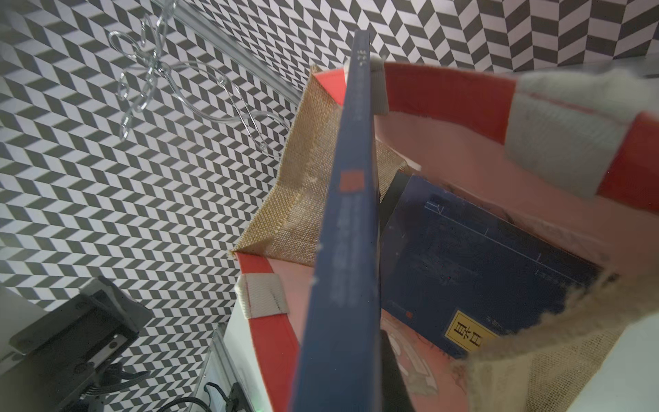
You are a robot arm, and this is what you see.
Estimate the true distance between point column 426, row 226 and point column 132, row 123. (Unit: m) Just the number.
0.629

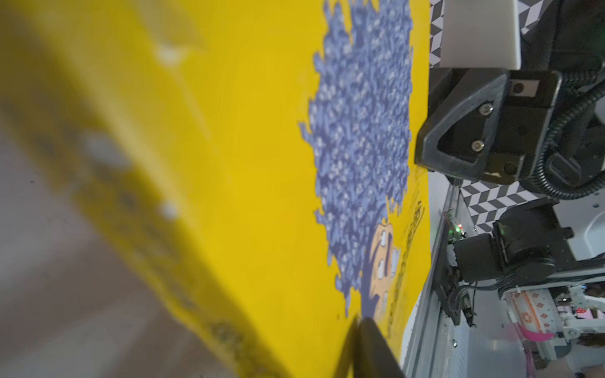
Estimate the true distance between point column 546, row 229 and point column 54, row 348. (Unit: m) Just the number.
0.432

